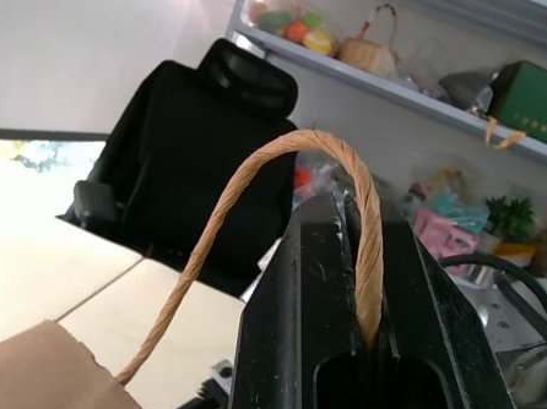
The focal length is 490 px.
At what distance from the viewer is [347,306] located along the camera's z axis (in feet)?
0.203

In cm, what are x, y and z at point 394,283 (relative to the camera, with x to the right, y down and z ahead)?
(1.6, 1.1, 6.5)

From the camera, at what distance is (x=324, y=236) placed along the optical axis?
2.84 inches

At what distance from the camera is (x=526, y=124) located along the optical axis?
4.264ft

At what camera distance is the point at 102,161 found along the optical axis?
1.274m

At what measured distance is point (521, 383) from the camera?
0.238m

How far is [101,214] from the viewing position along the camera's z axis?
96.1 cm

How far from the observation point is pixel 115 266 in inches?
24.16

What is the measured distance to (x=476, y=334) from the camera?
0.064 metres

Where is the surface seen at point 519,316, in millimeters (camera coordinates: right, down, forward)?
(130, 59, 252)

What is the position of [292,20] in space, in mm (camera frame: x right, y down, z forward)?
(58, -565, 1444)

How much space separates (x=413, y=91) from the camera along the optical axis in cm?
136.8

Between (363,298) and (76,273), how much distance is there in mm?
553
